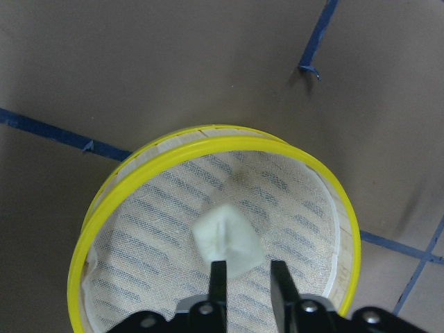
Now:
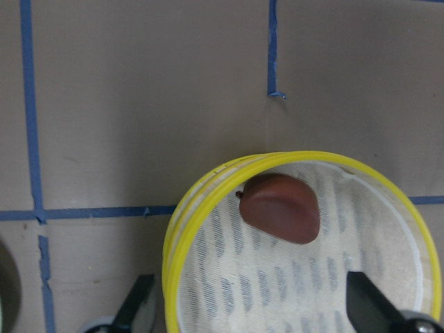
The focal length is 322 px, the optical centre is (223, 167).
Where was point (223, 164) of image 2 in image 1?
[214, 125]
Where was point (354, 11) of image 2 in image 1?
[426, 16]
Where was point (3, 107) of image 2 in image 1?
out of view
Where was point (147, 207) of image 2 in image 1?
[92, 140]
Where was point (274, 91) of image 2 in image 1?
[308, 64]
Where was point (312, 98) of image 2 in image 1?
[342, 93]
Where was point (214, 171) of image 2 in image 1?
[200, 130]
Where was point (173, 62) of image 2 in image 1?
out of view
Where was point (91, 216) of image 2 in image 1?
[6, 122]
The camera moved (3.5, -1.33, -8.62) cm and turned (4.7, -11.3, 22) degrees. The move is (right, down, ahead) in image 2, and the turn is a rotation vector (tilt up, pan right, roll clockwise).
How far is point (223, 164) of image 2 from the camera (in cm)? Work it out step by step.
Match in image 1: (214, 125)
Lens distortion: small
Corrected for the turn = (214, 125) rotated by (-4.7, 11.3, -22) degrees = (266, 145)
Shift in x = 266 − 223 = 43 px
Pixels from centre = 266 − 223 = 43 px
Depth = (focal length × move right − pixels from centre × move ahead) ÷ shift = (322 × 3.5 − 43 × (-8.62)) ÷ 43 = (1127 − (-370.66)) ÷ 43 = 1497.66 ÷ 43 = 34.8 cm
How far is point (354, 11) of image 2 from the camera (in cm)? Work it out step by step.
Match in image 1: (426, 16)
Lens distortion: small
Corrected for the turn = (426, 16) rotated by (-4.7, 11.3, -22) degrees = (436, -53)
Shift in x = 436 − 354 = 82 px
Pixels from centre = 436 − 223 = 213 px
Depth = (focal length × move right − pixels from centre × move ahead) ÷ shift = (322 × 3.5 − 213 × (-8.62)) ÷ 82 = (1127 − (-1836.06)) ÷ 82 = 2963.06 ÷ 82 = 36.1 cm
